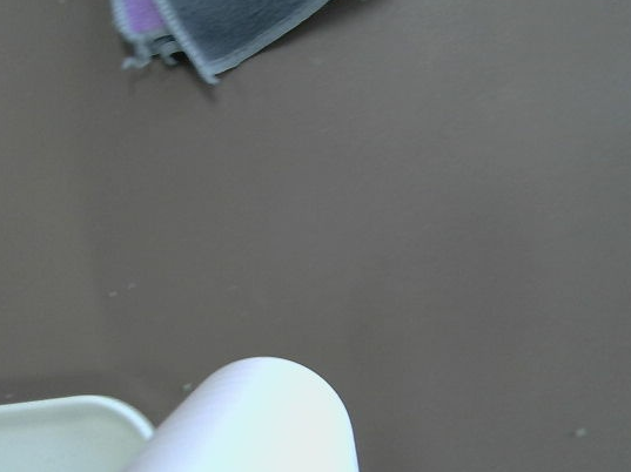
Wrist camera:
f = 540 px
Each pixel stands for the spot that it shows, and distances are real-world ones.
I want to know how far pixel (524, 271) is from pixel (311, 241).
Around 91 millimeters
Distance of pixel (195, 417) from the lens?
Around 143 millimeters
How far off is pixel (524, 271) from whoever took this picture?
Around 231 millimeters
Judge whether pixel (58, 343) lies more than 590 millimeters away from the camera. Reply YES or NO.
NO
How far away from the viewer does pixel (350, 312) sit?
Around 237 millimeters
